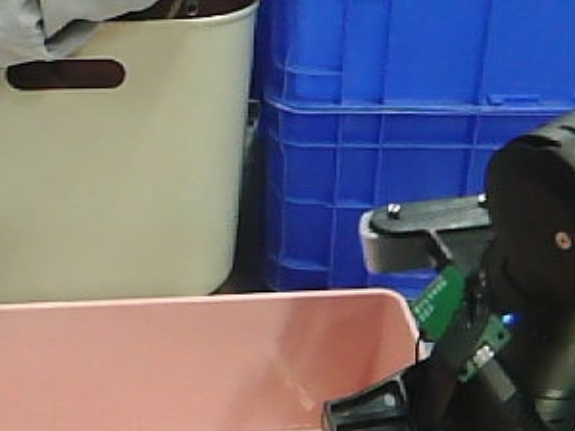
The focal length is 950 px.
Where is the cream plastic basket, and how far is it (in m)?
(106, 166), 0.649 m
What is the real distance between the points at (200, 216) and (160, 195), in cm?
3.6
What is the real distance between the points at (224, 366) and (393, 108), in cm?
20.8
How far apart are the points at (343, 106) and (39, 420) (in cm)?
28.2
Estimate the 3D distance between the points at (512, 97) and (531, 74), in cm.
2.0
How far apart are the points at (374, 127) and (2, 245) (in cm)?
27.5
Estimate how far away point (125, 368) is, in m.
0.57
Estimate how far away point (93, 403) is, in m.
0.58
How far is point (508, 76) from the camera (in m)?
0.64
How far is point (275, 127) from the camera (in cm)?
67.7
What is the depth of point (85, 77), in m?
0.63
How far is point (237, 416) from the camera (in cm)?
58.9
